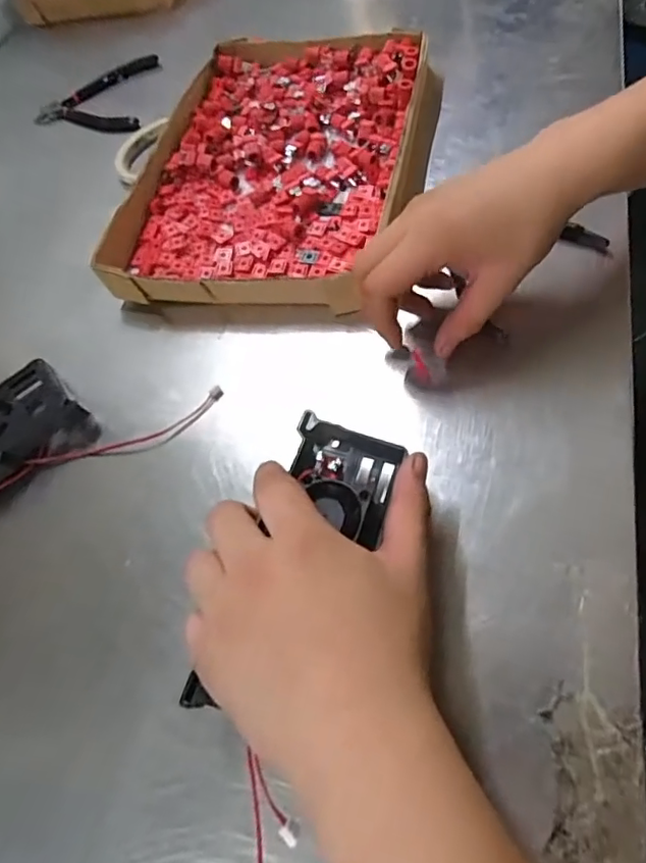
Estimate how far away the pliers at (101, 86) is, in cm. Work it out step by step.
Edge pixels: (35, 124), (156, 54)
Physical size across the line of sight: about 15.9 cm
Size in the image = sqrt((156 - 35)^2 + (124 - 54)^2) = 140 px
Focal length: about 580 px
Depth = focal length * physical size / size in the image = 580 * 15.9 / 140 = 65.9 cm
